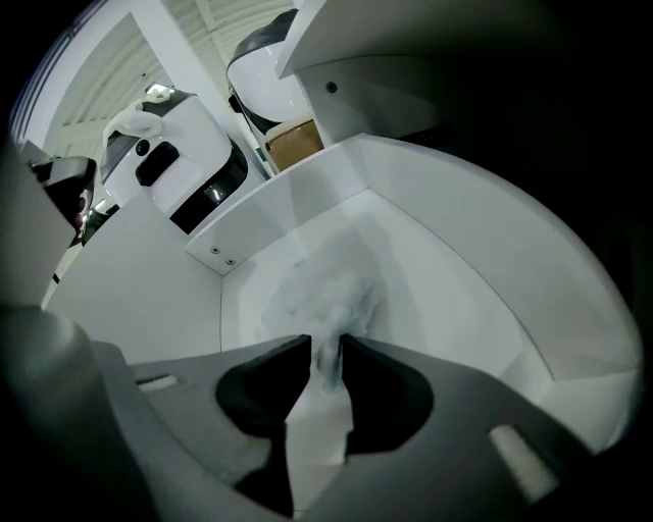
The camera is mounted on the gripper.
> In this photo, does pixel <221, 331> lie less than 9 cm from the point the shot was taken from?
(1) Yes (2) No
2
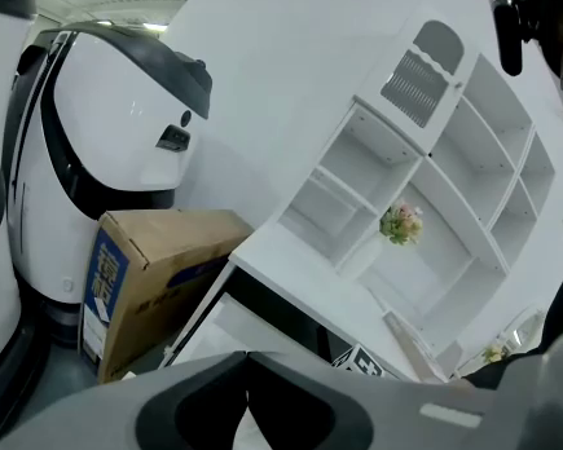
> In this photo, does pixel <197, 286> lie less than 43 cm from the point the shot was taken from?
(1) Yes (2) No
2
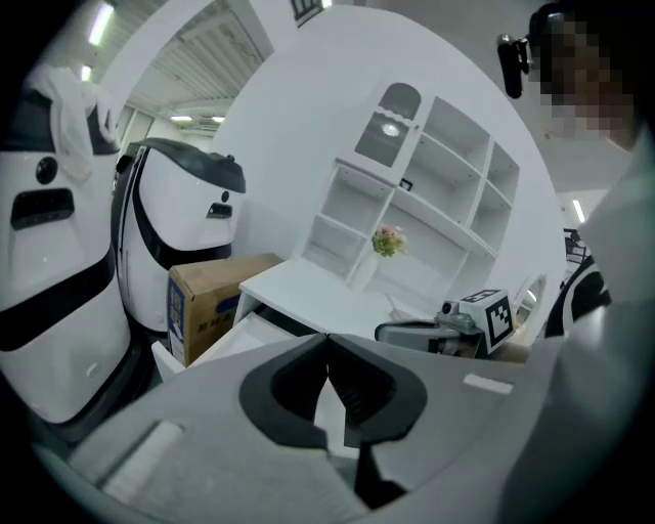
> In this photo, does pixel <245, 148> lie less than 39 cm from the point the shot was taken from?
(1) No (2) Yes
1
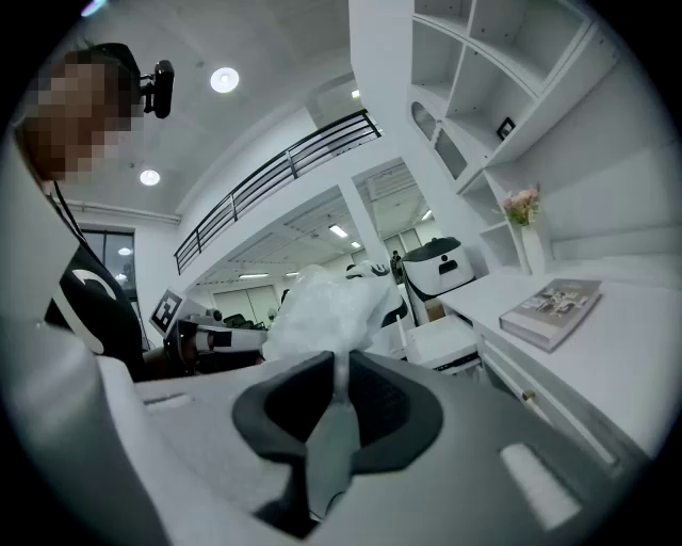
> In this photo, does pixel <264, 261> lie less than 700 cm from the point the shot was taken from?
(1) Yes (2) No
1
